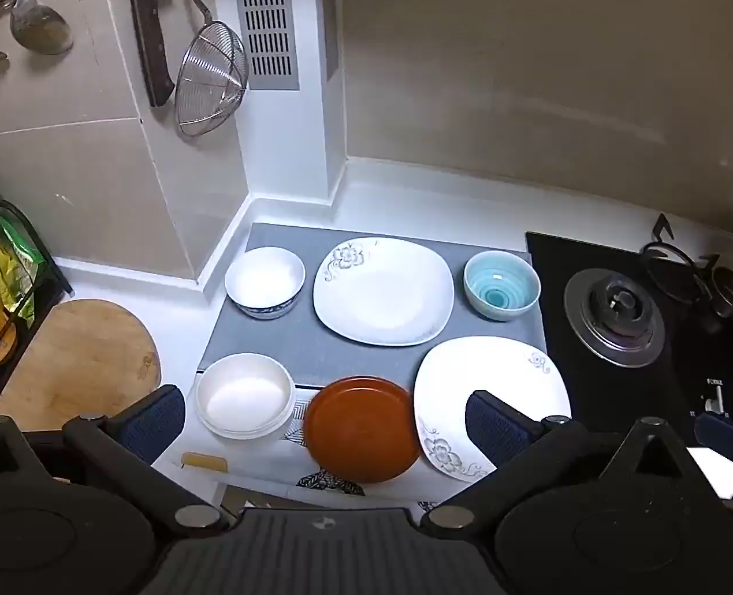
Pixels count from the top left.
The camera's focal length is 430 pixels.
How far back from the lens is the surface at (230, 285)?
619 millimetres
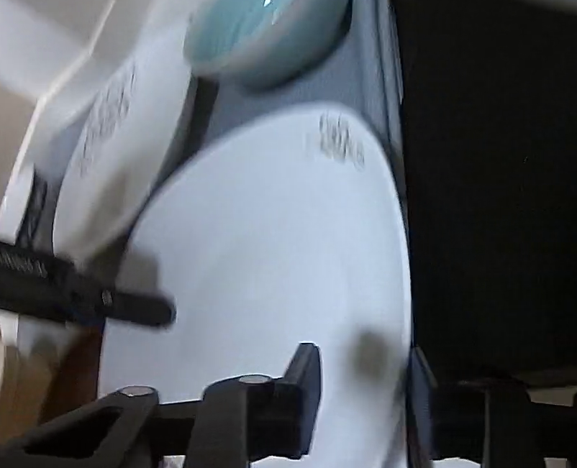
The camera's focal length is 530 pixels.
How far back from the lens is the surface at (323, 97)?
285 millimetres
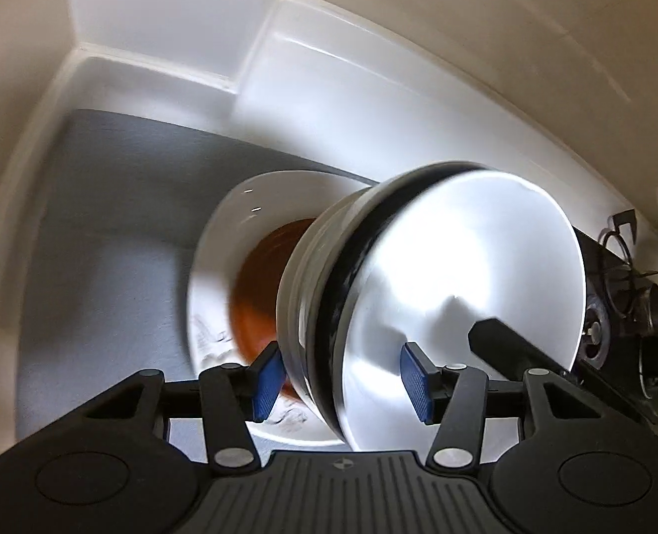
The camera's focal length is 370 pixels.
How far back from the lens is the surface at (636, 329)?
551 millimetres
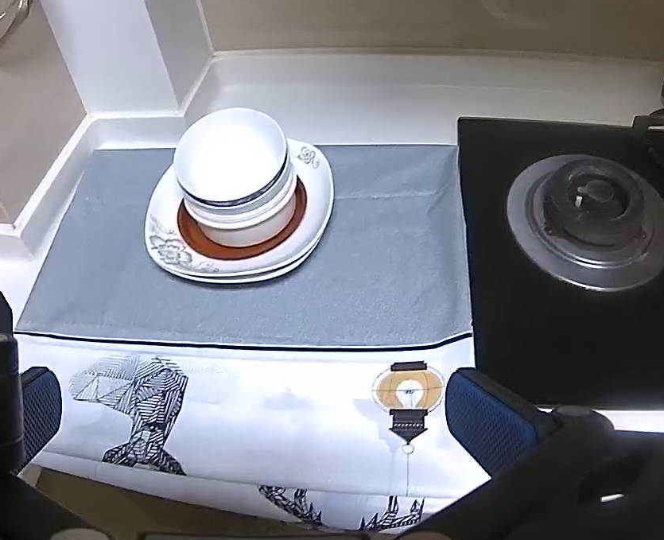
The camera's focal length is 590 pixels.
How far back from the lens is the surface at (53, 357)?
588 millimetres
